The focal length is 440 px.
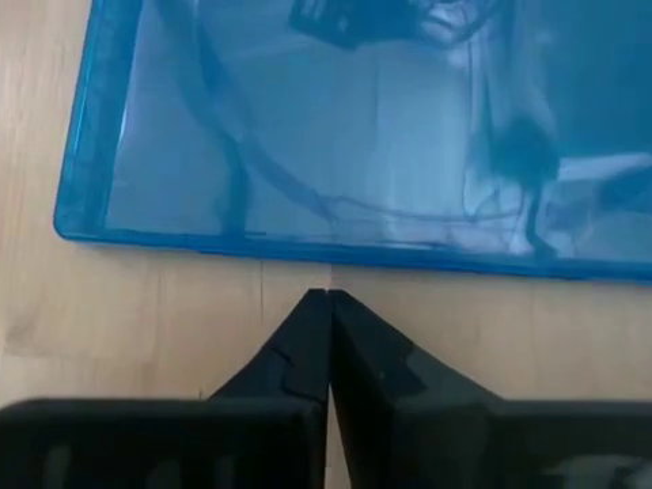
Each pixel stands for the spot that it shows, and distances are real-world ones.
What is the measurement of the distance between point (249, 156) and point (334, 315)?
48mm

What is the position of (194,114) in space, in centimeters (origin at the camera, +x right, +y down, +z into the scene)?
(-3.5, -3.4, 11.4)

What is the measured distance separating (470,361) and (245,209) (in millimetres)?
63

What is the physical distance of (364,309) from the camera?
9.2 cm

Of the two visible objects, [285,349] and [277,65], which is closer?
[285,349]

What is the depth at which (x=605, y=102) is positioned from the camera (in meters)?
0.108

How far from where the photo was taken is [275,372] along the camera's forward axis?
0.211 feet

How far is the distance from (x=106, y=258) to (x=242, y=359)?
0.045 metres

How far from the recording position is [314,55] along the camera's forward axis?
114mm

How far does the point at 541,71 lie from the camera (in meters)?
0.110

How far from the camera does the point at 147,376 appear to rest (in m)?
0.105

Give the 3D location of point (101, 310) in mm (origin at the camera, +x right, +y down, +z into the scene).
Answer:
(-58, 17, 108)

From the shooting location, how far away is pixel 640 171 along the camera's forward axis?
10.5cm

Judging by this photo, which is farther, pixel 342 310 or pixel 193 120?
pixel 193 120

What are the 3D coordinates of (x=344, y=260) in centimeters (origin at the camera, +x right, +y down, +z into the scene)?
(0.4, 0.4, 10.5)

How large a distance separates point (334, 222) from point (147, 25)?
0.079 meters

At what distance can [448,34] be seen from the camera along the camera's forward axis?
0.370 feet

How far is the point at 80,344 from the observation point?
4.24 inches

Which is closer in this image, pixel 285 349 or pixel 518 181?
pixel 285 349
